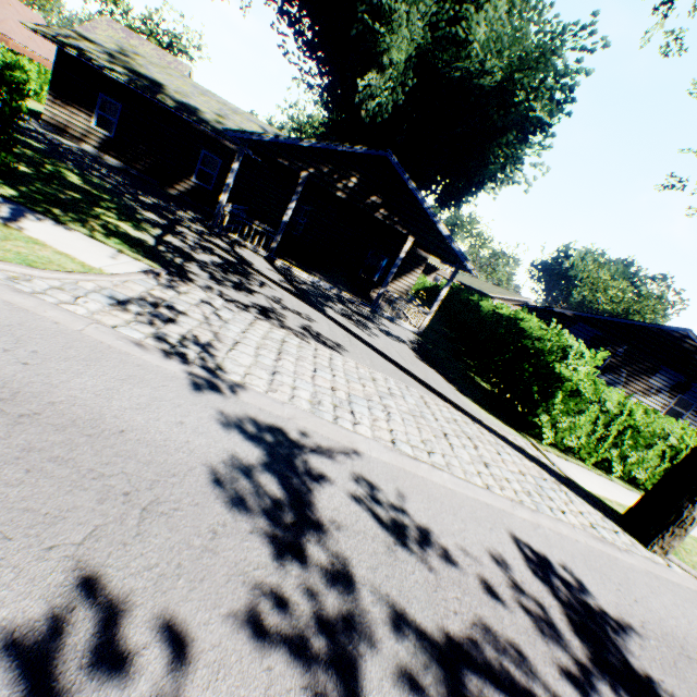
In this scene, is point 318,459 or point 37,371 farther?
point 318,459

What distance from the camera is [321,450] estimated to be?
441cm

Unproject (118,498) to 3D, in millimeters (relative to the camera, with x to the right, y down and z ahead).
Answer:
(-1729, 1124, 2615)

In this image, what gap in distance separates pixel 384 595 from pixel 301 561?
80 centimetres

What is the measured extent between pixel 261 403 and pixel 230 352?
127 cm

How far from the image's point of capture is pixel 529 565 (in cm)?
439

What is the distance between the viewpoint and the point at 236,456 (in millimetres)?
3592

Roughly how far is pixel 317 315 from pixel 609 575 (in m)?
8.37

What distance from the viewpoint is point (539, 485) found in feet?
22.7

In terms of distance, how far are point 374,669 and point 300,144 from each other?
14461 millimetres

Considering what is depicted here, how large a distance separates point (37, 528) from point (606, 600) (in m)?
6.17

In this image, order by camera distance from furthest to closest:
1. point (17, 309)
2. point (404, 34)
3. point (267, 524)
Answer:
point (404, 34) → point (17, 309) → point (267, 524)

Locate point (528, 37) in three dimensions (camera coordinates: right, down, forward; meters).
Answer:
(8.91, -15.38, 17.23)

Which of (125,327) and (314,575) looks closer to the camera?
(314,575)

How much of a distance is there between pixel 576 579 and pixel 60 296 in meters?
7.80

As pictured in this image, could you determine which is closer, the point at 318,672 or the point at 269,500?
the point at 318,672

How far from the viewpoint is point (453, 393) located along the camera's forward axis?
10.1 meters

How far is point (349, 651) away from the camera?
2.45 metres

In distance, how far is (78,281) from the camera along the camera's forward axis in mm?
5188

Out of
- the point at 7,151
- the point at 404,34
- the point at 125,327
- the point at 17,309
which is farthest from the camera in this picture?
the point at 404,34

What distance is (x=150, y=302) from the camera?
5691 mm

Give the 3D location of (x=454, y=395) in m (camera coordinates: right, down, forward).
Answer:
(3.03, 1.35, 9.95)

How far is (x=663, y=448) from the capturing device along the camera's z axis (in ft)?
32.4
